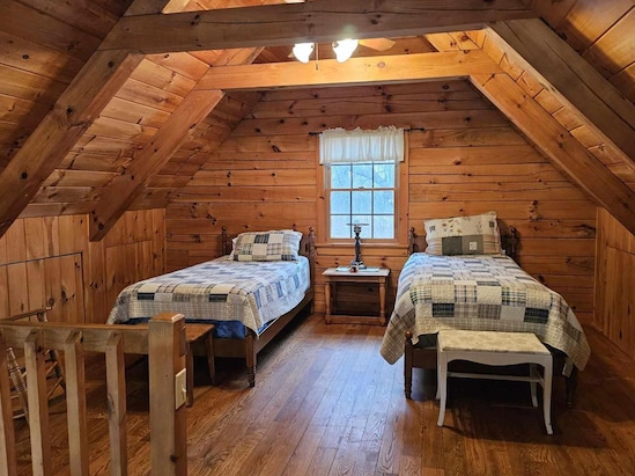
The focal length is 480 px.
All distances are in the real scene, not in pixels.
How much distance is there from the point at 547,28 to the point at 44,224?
3480mm

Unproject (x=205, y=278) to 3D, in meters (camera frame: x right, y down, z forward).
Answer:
(-0.84, 0.30, 3.63)

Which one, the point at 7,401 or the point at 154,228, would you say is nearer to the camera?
the point at 7,401

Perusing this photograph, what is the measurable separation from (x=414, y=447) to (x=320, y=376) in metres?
1.06

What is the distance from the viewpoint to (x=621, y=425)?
2.59 meters

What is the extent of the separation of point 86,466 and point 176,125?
106 inches

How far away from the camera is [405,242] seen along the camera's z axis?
4.83 meters

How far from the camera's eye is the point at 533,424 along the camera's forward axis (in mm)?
2630

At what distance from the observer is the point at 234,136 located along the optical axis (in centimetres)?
510

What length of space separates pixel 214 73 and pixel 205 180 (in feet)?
5.73

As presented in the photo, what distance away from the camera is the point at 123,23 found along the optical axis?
8.35 feet

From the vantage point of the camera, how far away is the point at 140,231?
484 cm

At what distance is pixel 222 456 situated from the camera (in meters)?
2.35

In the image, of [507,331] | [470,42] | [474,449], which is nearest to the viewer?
[474,449]

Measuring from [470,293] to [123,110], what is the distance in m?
2.55

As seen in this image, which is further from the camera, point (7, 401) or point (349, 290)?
point (349, 290)

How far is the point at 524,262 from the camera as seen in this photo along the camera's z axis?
4.60 metres

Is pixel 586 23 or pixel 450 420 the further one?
pixel 450 420

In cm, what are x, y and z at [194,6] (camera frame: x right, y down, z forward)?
(-75, -142, 295)

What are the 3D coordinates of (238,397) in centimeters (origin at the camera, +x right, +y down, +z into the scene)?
(-49, 100, 304)

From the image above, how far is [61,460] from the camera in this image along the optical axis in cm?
234

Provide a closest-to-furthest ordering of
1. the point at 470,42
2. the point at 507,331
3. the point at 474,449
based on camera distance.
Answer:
the point at 474,449 < the point at 507,331 < the point at 470,42

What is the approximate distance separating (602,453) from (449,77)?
2554 mm
